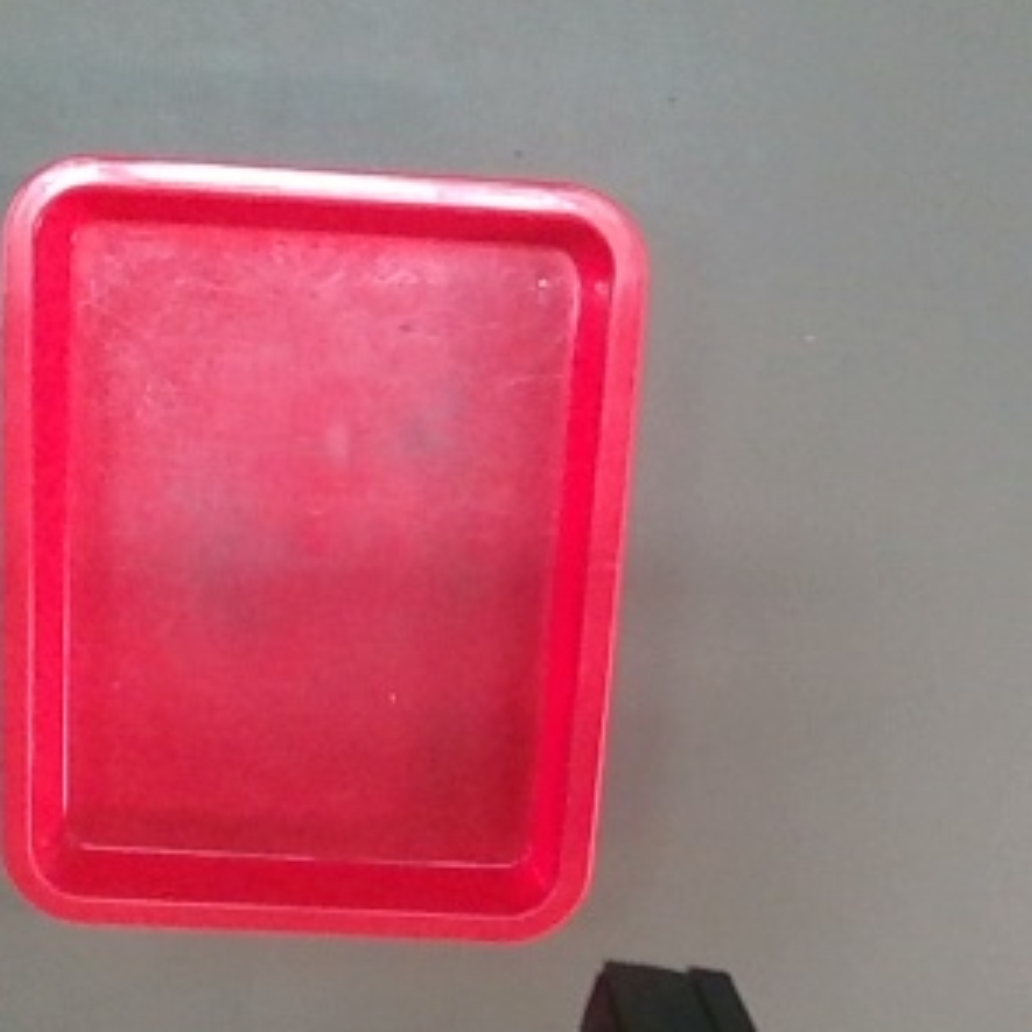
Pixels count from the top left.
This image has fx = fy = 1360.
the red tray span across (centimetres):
26.6
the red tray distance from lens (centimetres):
60.3
